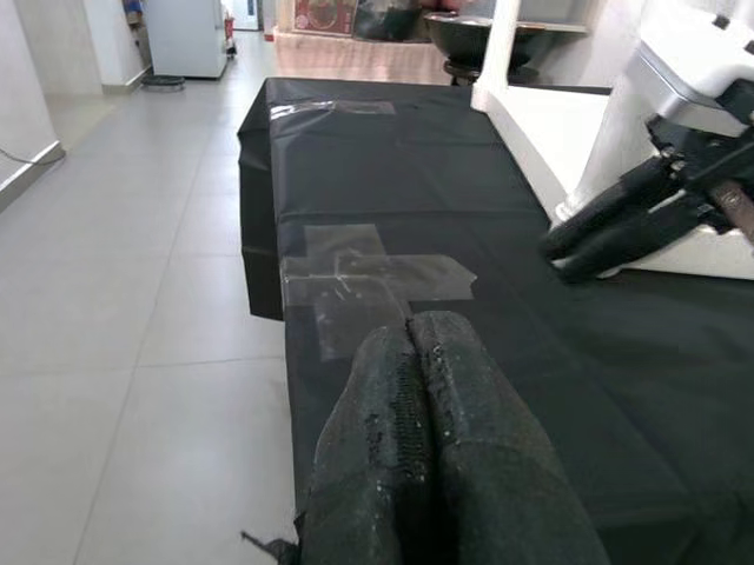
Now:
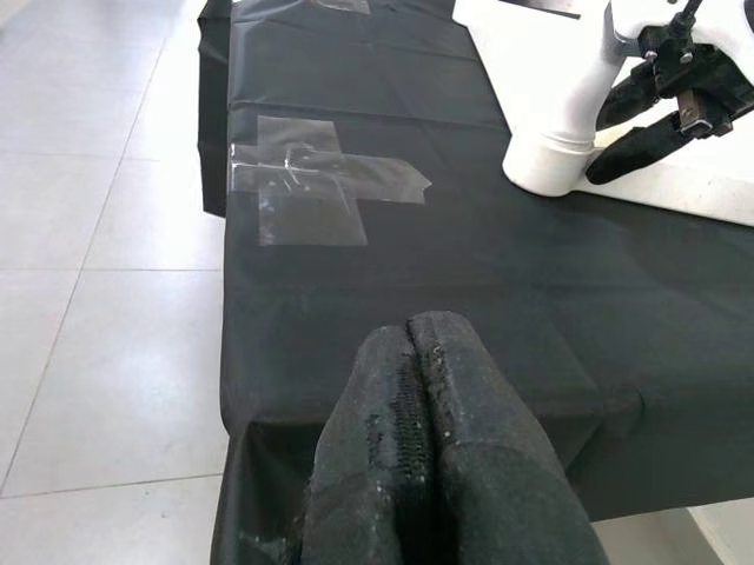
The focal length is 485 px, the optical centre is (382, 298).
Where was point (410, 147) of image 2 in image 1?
[452, 241]
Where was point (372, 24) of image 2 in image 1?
[399, 123]
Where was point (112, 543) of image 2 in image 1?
out of view
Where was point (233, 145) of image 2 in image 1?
[285, 259]
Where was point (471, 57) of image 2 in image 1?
[495, 141]
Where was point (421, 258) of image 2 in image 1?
hidden
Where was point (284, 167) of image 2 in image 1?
[334, 276]
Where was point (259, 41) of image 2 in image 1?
[299, 153]
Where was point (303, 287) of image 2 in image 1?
hidden
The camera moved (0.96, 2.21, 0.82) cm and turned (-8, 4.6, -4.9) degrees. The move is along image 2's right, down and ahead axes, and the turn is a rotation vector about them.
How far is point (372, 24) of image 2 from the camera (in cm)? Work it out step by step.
In image 1: (399, 123)
Lens distortion: too large to triangulate
Depth by eye ≈ 58.7 cm
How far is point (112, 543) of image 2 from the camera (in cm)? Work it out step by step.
In image 1: out of view, so can't triangulate
Depth by eye ≈ 73.5 cm
